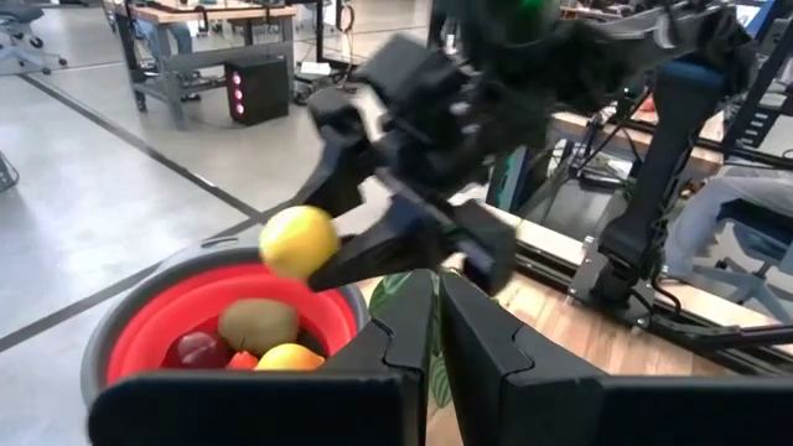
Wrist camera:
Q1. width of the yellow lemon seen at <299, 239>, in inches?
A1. 1.7 inches

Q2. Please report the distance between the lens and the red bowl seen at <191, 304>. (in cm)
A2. 35.6 centimeters

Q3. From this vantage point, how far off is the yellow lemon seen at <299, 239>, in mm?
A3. 216 millimeters

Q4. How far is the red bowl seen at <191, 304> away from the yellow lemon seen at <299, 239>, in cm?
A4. 20.2 centimeters

